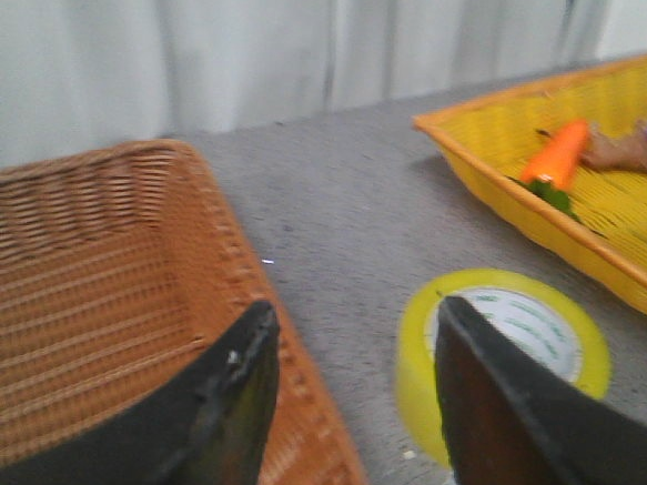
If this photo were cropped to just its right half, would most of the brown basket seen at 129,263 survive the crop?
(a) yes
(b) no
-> (b) no
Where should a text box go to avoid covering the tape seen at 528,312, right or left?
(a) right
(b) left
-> (b) left
